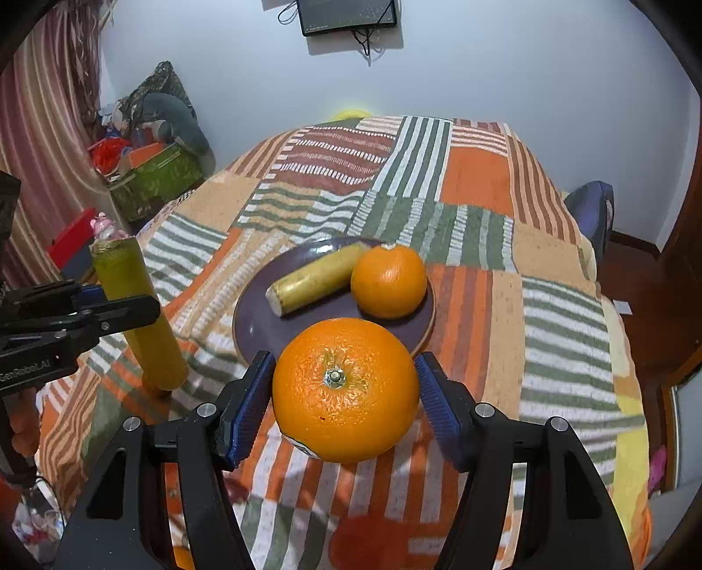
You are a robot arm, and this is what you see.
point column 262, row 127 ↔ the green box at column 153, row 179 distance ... 63.7 cm
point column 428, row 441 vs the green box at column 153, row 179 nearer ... point column 428, row 441
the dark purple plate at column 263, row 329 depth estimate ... 25.1 cm
